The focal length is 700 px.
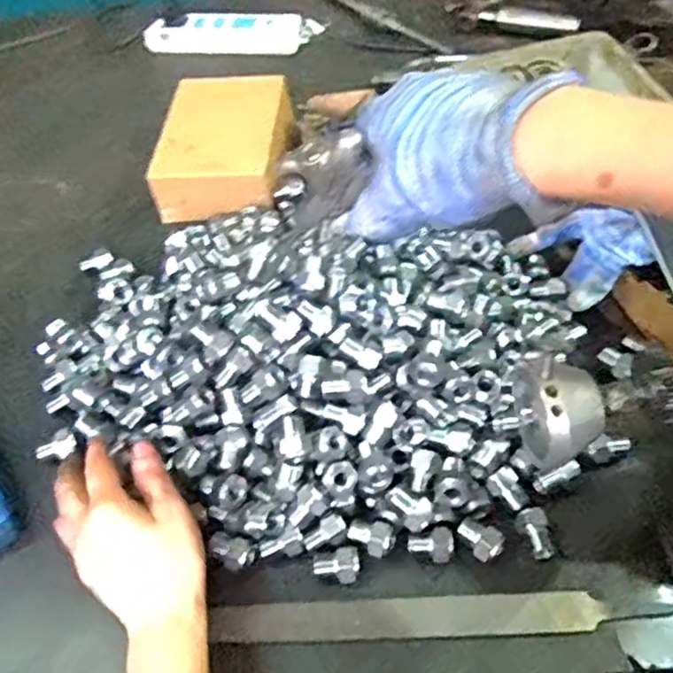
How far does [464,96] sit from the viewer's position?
1.032 feet

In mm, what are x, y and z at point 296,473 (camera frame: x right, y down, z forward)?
(-27, 92, 470)

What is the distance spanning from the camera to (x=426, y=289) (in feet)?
1.864

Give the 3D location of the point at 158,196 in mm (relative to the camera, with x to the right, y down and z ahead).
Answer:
(-175, -138, 684)

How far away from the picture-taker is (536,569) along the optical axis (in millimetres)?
451

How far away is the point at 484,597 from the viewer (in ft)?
1.458

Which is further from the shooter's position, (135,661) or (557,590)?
(557,590)

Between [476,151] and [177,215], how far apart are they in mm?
464

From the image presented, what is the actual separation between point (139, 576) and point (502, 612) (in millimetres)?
225

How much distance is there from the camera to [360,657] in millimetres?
437

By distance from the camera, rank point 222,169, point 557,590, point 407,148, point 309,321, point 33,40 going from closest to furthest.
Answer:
point 407,148
point 557,590
point 309,321
point 222,169
point 33,40

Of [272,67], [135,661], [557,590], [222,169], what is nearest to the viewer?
[135,661]

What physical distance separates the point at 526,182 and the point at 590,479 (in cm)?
26.4

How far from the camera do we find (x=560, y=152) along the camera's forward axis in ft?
0.909

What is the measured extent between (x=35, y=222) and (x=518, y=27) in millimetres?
631

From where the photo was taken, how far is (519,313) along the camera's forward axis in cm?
56.8

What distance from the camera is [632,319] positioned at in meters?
0.577

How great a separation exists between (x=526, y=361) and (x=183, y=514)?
0.864 ft

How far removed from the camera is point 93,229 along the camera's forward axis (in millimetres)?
727

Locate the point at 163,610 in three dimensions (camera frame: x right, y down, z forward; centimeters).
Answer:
(-9.8, 15.5, 39.4)

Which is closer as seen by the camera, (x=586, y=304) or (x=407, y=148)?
(x=407, y=148)

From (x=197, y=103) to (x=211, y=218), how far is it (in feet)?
0.430

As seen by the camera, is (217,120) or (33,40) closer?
(217,120)
